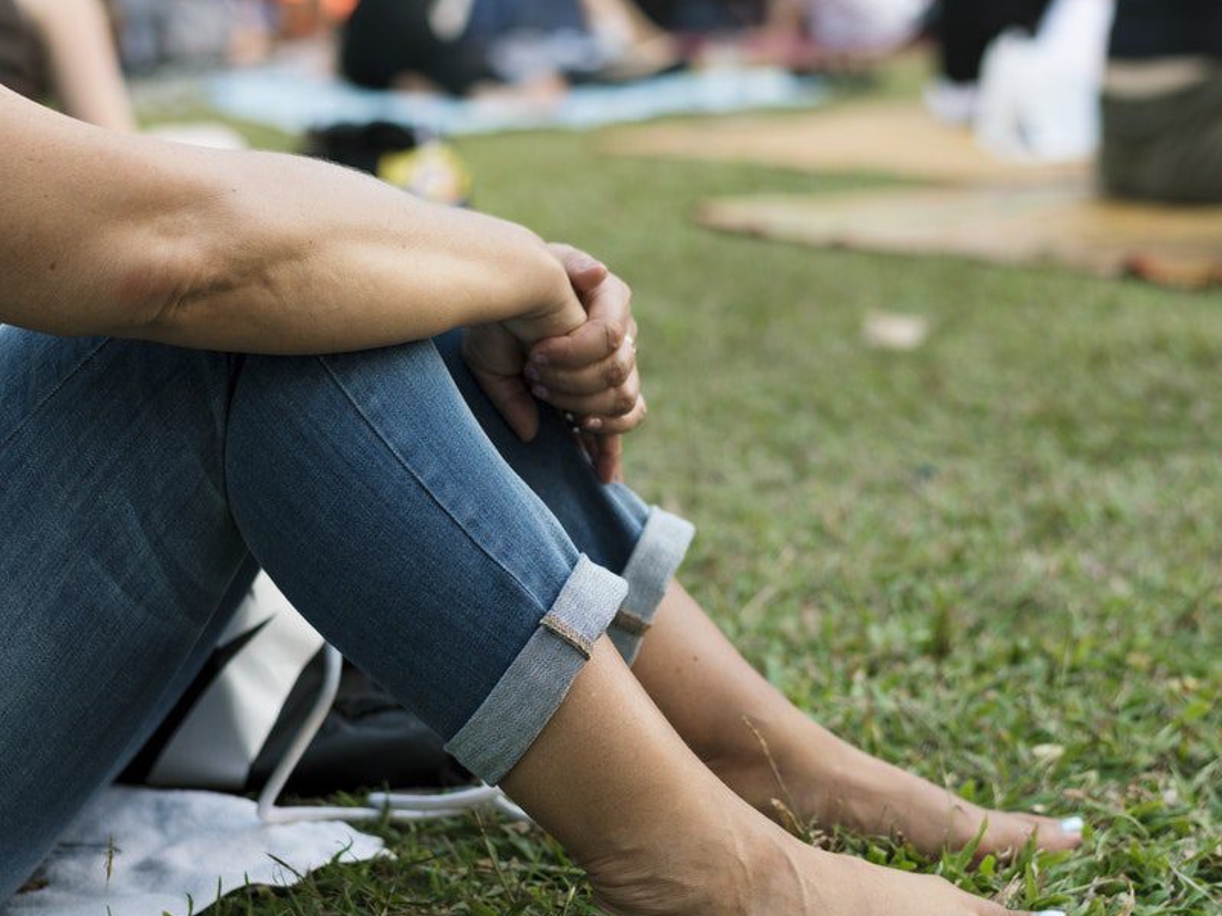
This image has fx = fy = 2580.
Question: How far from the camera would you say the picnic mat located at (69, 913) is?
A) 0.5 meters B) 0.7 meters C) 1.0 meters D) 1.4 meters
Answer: D

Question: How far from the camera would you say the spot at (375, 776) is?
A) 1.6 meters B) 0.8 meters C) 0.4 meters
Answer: A

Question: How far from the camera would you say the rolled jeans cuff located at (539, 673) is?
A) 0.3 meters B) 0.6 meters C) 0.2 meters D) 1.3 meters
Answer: D

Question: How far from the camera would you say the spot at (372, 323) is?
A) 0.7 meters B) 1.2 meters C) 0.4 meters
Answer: B

